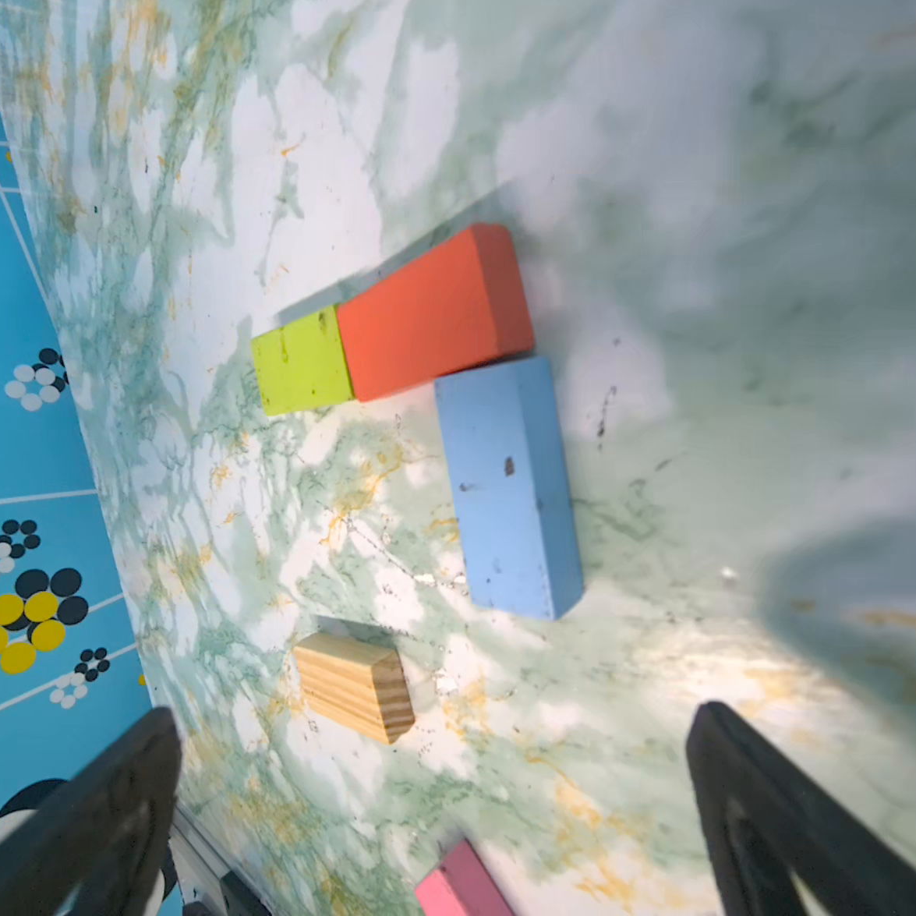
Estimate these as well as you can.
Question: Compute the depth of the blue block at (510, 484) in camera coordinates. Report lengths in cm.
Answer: ~12.6 cm

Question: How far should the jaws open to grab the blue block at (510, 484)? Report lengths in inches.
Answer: ~1.2 in

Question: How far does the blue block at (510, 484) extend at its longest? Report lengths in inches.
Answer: ~2.3 in

